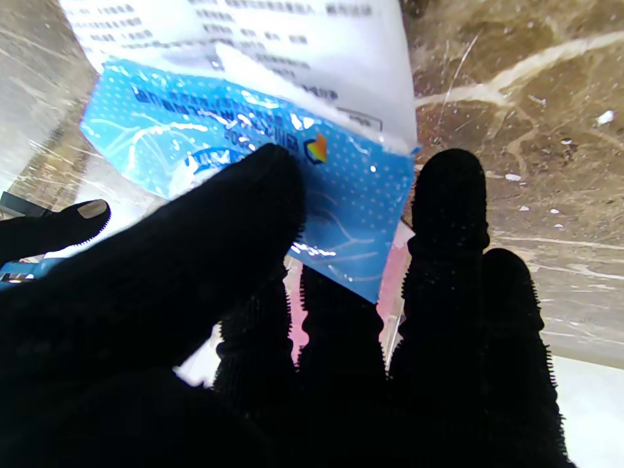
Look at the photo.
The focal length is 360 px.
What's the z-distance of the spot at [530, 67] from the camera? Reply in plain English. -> The spot at [530, 67] sits about 3.8 inches away.
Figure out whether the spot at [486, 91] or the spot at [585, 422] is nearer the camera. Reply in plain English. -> The spot at [486, 91].
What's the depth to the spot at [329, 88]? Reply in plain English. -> 3.4 inches or so.
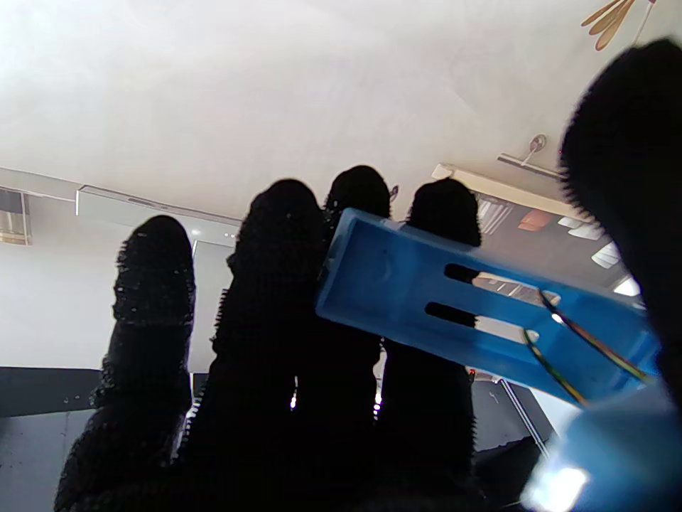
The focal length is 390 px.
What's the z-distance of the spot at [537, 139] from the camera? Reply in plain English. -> The spot at [537, 139] sits about 27.5 inches away.
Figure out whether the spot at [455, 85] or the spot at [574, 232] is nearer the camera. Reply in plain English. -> The spot at [455, 85].
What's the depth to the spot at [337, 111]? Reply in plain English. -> 22.8 inches or so.
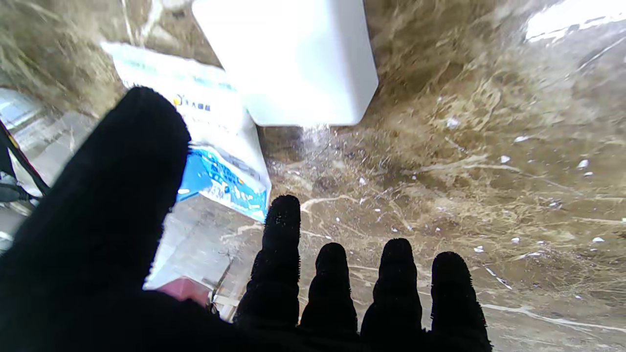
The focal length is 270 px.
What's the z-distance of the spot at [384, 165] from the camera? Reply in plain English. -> The spot at [384, 165] sits about 6.5 inches away.
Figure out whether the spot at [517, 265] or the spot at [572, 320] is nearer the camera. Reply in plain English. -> The spot at [517, 265].
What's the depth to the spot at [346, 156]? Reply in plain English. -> 6.7 inches or so.
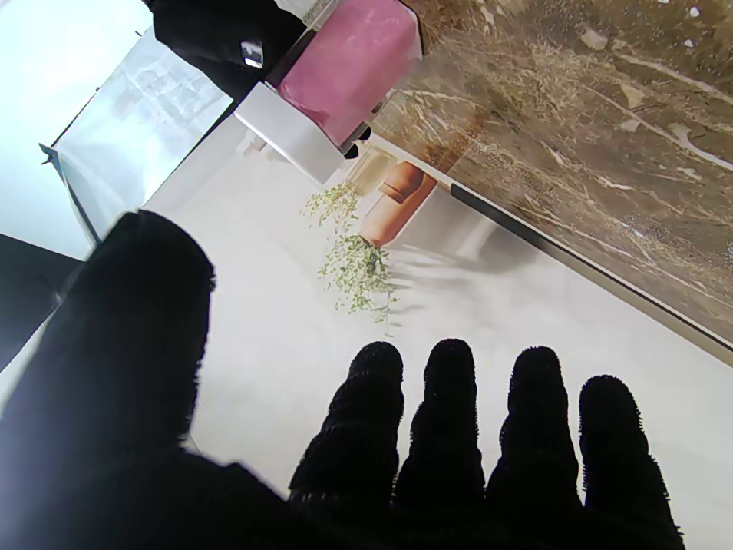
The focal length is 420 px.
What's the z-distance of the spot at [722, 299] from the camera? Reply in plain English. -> The spot at [722, 299] sits about 11.8 inches away.
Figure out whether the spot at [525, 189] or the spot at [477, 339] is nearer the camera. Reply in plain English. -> The spot at [525, 189].
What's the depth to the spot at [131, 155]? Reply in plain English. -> 84.9 inches or so.
